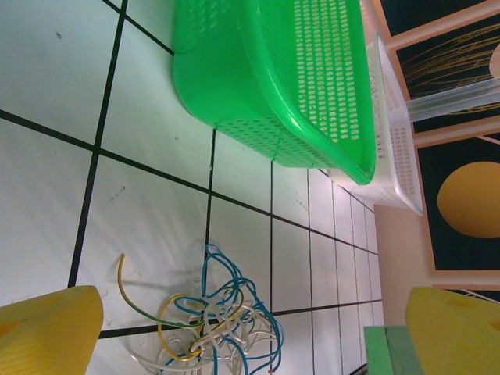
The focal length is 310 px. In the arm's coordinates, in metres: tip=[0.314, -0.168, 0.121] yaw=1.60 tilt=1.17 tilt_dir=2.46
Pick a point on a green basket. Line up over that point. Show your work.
Green basket: at (297, 86)
Going straight down, the gripper lands at: (63, 295)
Error right in the picture ≈ 0.239 m
Error up in the picture ≈ 0.258 m
Picture right, in the arm's axes = (cos(yaw), sin(yaw)) = (cos(1.60), sin(1.60)) = (-0.029, 1.000)
Picture up, in the arm's axes = (-sin(yaw), cos(yaw)) = (-1.000, -0.029)
Move = error right × picture right + error up × picture up = 0.239 × (-0.029, 1.000) + 0.258 × (-1.000, -0.029) = (-0.265, 0.232) m
Target = tip + move = (0.314, -0.168) + (-0.265, 0.232) = (0.049, 0.064) m
Length of the move = √((-0.265)² + 0.232²) = 0.352 m
Lined up before the move (within 0.02 m)? 0.352 ≥ 0.02, so no
